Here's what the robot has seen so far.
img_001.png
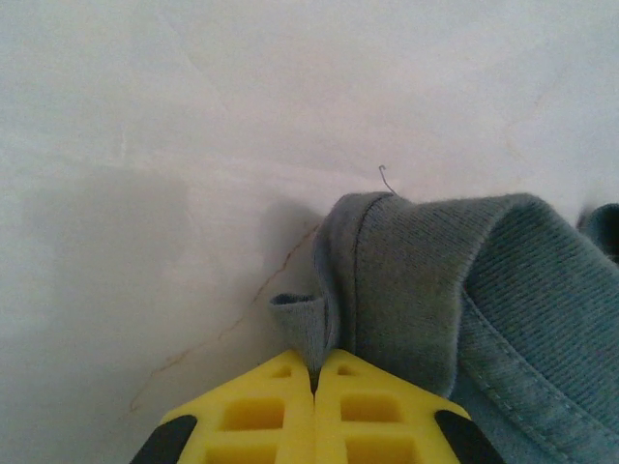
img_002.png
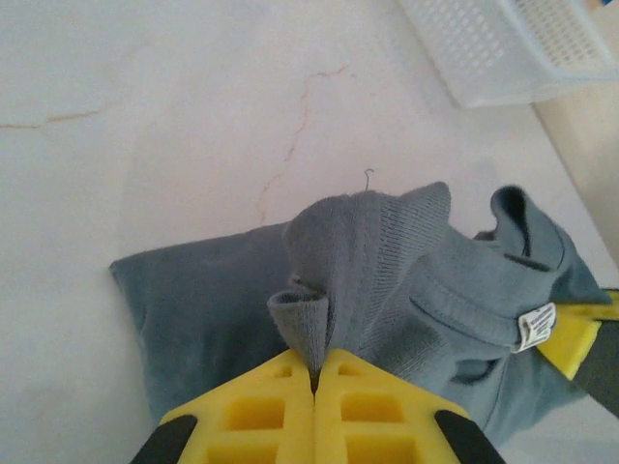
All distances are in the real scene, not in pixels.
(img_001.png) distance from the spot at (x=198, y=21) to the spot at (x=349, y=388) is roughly 0.089 meters
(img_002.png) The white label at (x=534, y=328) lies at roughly 0.172 meters from the camera.
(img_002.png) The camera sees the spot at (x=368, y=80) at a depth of 0.365 meters.
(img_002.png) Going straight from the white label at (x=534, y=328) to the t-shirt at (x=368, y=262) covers 0.119 meters.
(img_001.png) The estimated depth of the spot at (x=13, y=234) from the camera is 0.076 meters.
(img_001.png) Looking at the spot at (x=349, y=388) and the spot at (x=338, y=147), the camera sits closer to the spot at (x=349, y=388).
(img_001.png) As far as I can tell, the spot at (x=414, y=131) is 0.119 meters from the camera.
